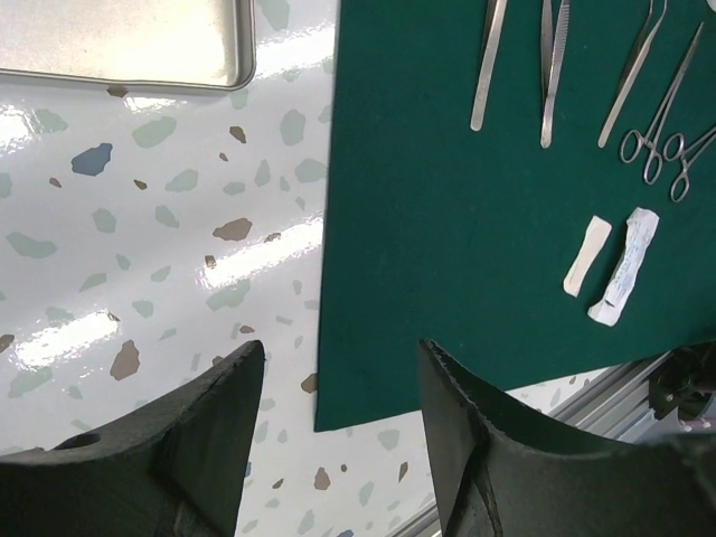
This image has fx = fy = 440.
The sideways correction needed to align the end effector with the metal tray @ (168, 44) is 8.2 centimeters to the left.
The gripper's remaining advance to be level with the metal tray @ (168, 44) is 13.1 centimeters.
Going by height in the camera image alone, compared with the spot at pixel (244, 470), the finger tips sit higher.
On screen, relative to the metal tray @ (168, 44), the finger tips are lower.
